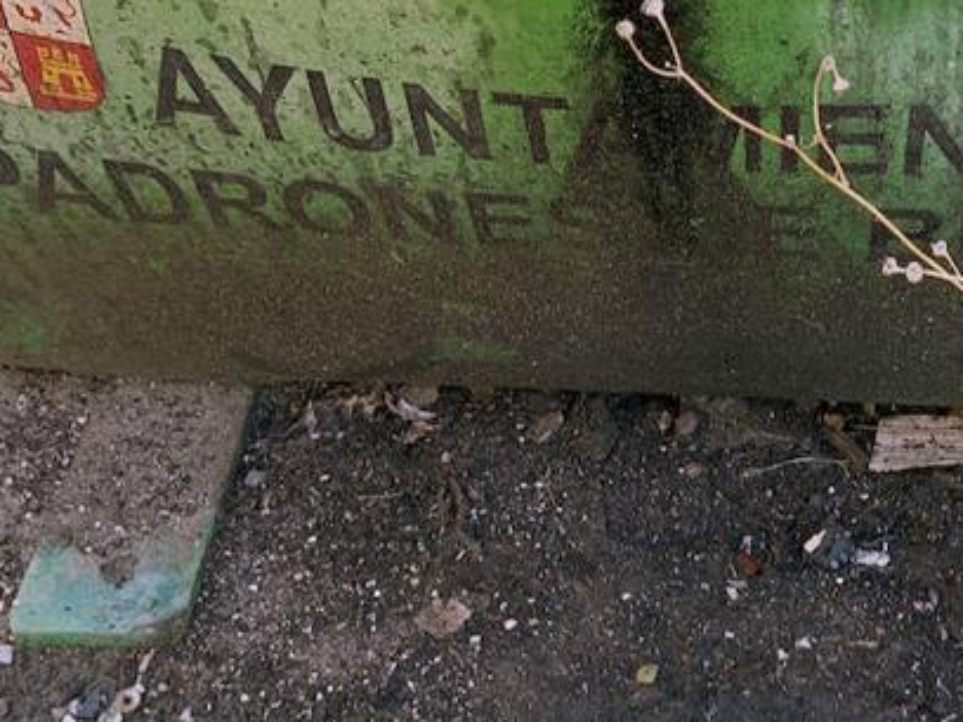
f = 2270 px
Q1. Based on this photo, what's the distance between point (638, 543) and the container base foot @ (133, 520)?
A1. It comes to 0.29 m.

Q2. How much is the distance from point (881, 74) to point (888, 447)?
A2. It comes to 0.38 m.

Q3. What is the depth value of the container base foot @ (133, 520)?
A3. It's roughly 1.30 m from the lens.

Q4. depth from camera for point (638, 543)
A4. It's 1.30 m away.

